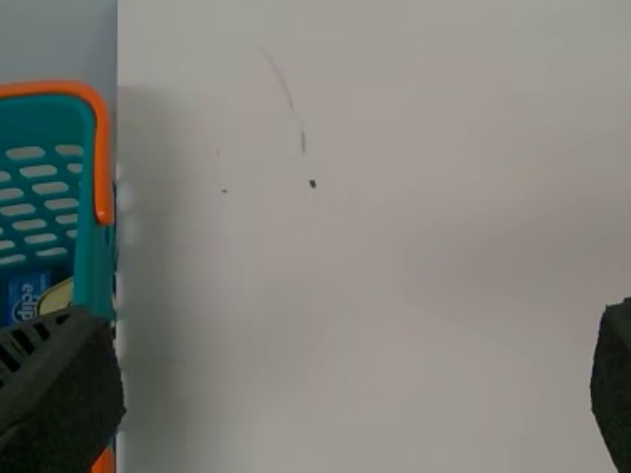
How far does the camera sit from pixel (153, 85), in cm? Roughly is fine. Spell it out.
fifty centimetres
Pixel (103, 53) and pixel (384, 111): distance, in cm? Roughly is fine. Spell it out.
twenty-eight centimetres
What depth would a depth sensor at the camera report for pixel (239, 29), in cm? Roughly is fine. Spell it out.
fifty-one centimetres
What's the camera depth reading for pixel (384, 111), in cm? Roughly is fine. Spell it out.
forty-six centimetres
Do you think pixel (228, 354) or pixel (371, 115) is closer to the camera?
pixel (228, 354)
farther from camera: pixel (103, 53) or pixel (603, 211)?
pixel (103, 53)
